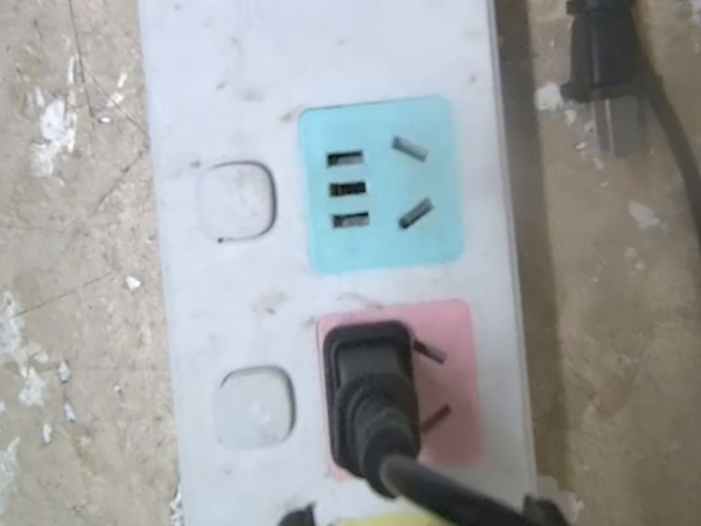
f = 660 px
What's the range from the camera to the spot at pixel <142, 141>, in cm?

The spot at pixel <142, 141> lies at roughly 17.5 cm from the camera.

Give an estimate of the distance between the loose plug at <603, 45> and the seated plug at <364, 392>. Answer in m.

The loose plug at <603, 45> and the seated plug at <364, 392> sit about 0.089 m from each other.

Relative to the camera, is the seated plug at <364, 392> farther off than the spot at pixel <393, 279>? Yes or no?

no

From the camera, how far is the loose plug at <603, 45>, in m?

The loose plug at <603, 45> appears at a camera distance of 0.142 m.

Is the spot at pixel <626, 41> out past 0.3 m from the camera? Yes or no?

no

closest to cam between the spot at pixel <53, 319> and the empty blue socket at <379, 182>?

Depth-wise, of the spot at pixel <53, 319> and the empty blue socket at <379, 182>, the nearer is the empty blue socket at <379, 182>.

